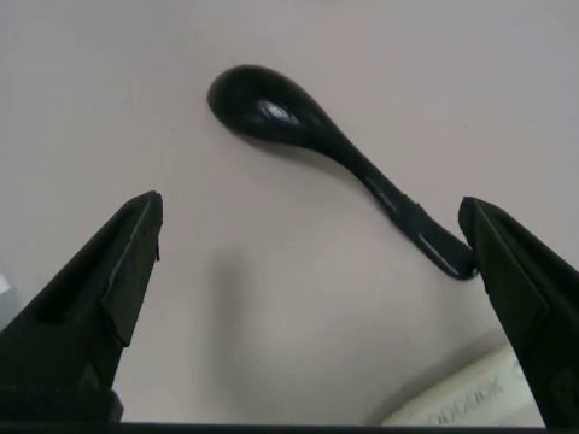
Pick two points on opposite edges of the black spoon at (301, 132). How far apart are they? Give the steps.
Real span ≈ 14.8 cm
Edges: (218, 77), (441, 225)
Span in pixels = √((441 - 218)² + (225 - 77)²) = 268 px
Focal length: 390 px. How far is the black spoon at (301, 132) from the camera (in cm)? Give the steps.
Depth = focal length × real span / span in pixels = 390 × 14.8 / 268 = 21.5 cm
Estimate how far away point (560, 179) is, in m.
0.266
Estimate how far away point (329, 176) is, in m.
0.226
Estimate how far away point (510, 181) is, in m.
0.255
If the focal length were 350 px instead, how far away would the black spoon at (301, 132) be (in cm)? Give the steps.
Depth = focal length × real span / span in pixels = 350 × 14.8 / 268 = 19.3 cm
